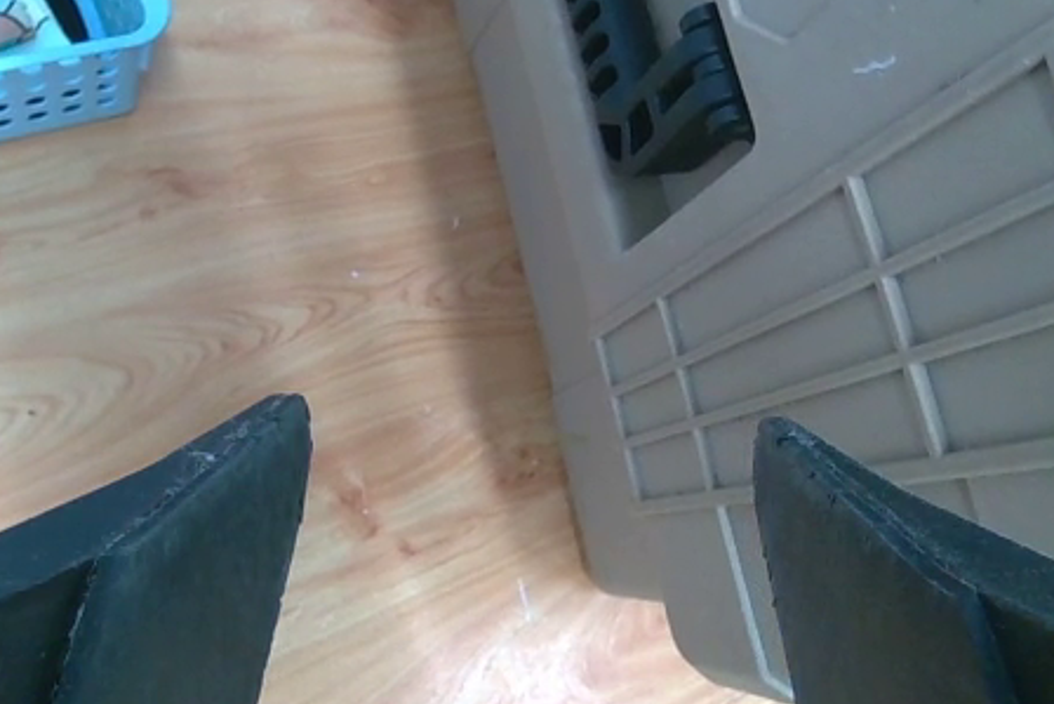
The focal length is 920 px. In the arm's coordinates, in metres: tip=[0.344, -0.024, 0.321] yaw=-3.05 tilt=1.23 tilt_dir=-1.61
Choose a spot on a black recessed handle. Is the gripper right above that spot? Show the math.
Black recessed handle: at (669, 107)
Going straight down, the gripper lands at: (287, 550)
Offset right in the image ≈ 0.050 m
Offset up in the image ≈ 0.092 m
Image right, in the arm's axes = (cos(yaw), sin(yaw)) = (cos(-3.05), sin(-3.05)) = (-0.996, -0.091)
Image up, in the arm's axes = (-sin(yaw), cos(yaw)) = (0.091, -0.996)
Move = offset right × image right + offset up × image up = 0.050 × (-0.996, -0.091) + 0.092 × (0.091, -0.996) = (-0.041, -0.096) m
Target = tip + move = (0.344, -0.024) + (-0.041, -0.096) = (0.303, -0.120) m
Distance to move = √((-0.041)² + (-0.096)²) = 0.104 m
Lined up (within 0.02 m)? 0.104 ≥ 0.02, so no
